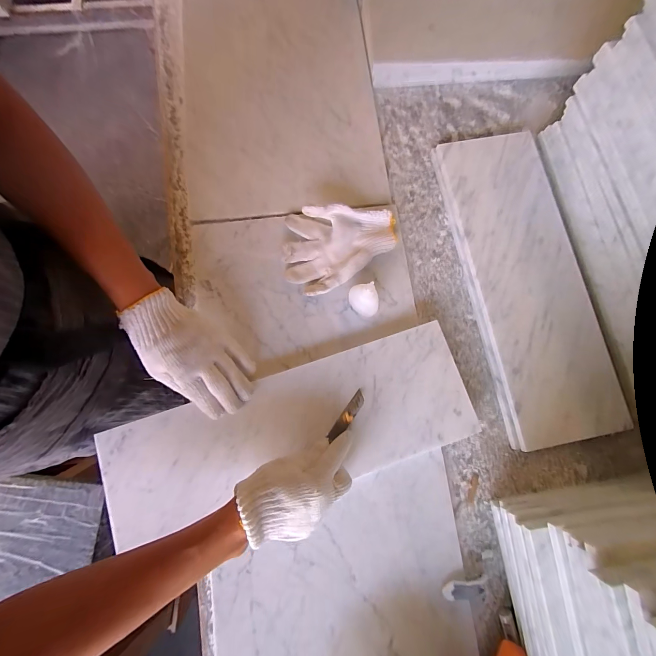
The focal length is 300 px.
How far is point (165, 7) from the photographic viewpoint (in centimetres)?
53.8

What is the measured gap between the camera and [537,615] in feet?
1.00

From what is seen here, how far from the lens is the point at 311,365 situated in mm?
392

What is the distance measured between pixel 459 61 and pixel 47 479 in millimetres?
975

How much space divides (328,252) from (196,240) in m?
0.20

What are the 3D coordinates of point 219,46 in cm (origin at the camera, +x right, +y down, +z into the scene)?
(-18.4, -47.8, 51.6)

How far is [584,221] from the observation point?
43.8 centimetres

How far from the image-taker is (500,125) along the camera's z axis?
501mm

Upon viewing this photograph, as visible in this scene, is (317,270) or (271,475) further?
(317,270)

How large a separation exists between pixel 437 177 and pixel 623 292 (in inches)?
11.88

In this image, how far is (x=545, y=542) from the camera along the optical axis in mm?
289

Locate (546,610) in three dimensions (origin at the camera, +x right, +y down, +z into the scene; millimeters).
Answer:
(212, 274, 294)

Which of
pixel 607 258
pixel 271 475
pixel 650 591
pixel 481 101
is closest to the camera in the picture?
pixel 650 591

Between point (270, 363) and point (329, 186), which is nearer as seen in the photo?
point (270, 363)

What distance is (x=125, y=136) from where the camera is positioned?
139.8 cm

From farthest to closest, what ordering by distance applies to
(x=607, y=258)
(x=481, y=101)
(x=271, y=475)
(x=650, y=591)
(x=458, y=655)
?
1. (x=481, y=101)
2. (x=607, y=258)
3. (x=458, y=655)
4. (x=271, y=475)
5. (x=650, y=591)

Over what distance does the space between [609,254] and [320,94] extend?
0.51 m

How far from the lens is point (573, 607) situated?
0.27 metres

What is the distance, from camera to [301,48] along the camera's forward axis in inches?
20.81

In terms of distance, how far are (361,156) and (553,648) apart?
62.2cm

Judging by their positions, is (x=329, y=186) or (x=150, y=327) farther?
(x=329, y=186)

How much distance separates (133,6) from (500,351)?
1968mm

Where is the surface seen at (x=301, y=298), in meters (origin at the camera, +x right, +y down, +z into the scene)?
(-0.038, -0.041, 0.424)
